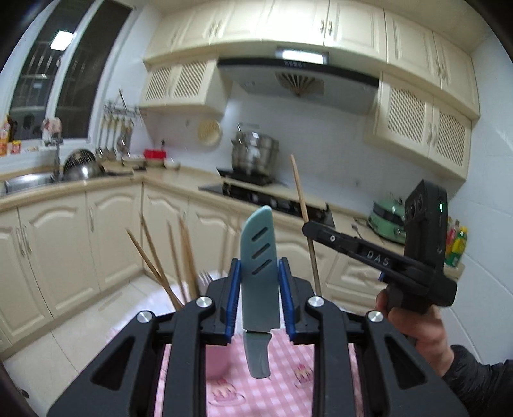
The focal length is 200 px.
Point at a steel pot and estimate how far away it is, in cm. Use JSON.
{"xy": [255, 154], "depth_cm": 108.1}
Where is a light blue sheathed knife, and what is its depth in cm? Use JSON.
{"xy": [258, 257], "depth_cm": 12.2}
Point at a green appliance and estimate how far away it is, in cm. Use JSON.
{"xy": [386, 218], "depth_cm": 88.4}
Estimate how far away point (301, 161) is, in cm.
136.0
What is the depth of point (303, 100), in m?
1.249
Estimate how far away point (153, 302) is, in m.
0.347
